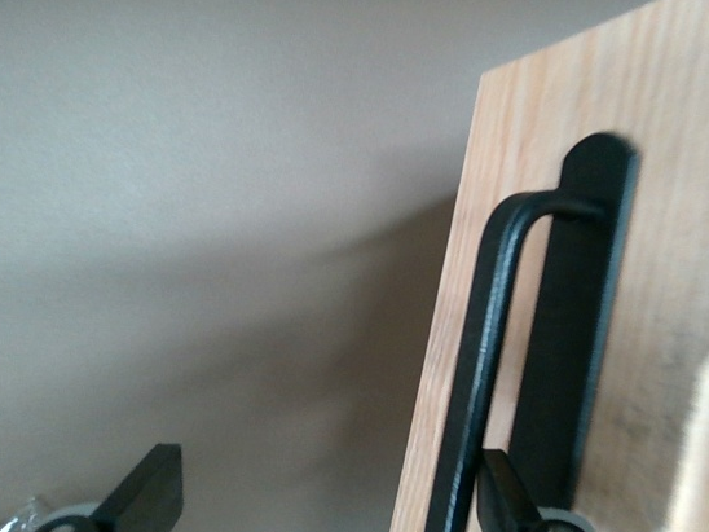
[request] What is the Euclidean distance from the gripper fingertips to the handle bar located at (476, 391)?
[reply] About 55 millimeters straight-line.
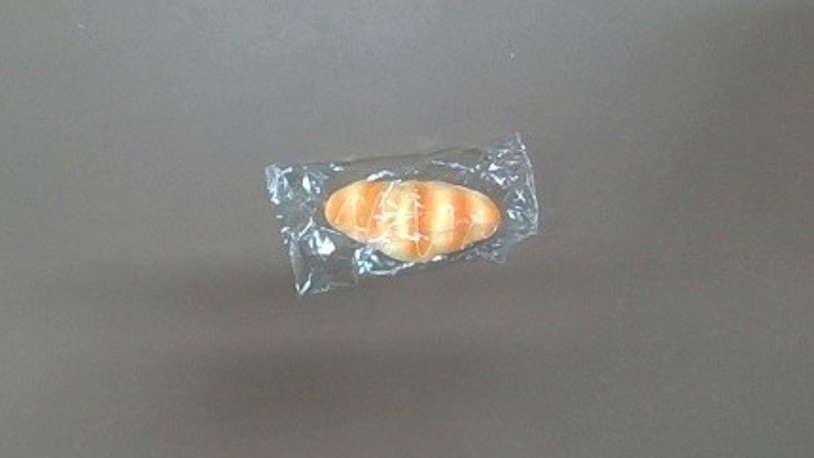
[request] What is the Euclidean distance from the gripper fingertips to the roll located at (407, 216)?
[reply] About 385 millimeters straight-line.
